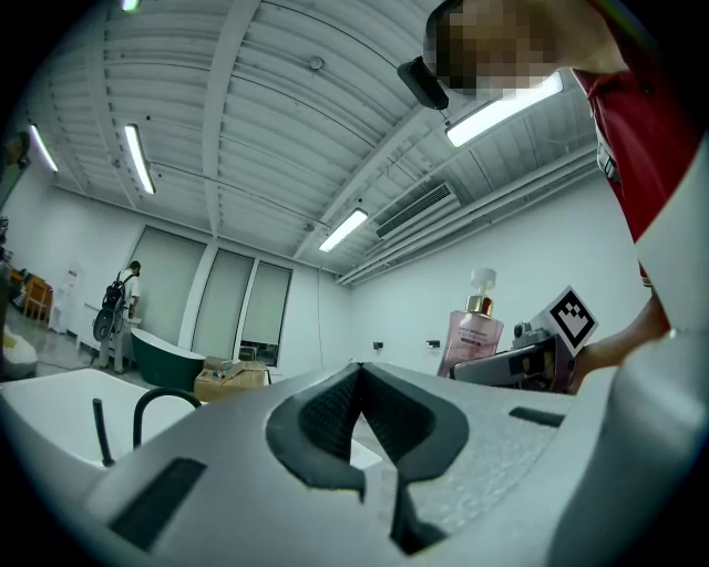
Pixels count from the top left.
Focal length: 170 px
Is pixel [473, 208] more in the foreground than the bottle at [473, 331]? No.
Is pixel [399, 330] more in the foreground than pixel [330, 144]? No.
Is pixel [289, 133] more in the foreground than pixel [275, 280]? Yes.
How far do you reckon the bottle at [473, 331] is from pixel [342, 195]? 220 cm.
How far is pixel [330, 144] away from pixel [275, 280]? 292 cm.
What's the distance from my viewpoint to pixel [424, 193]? 207 cm.
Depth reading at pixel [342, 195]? 200 cm.
